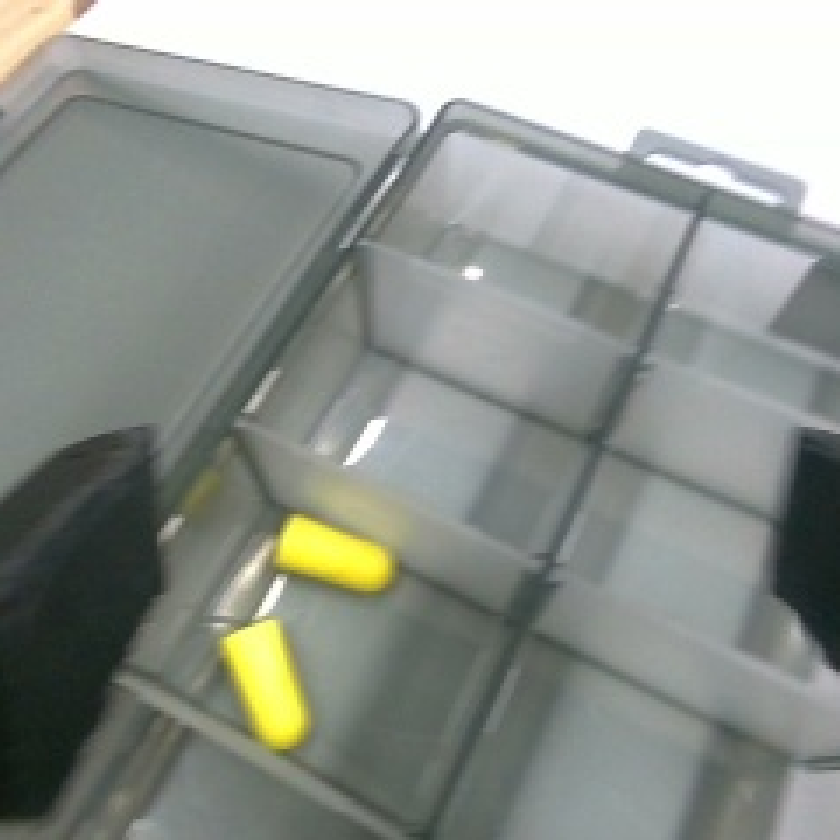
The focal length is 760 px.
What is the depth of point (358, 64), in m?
0.253
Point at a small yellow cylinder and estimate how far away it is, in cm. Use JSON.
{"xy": [257, 645], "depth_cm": 15.5}
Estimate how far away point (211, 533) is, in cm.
17.6
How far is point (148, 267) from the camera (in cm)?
21.0
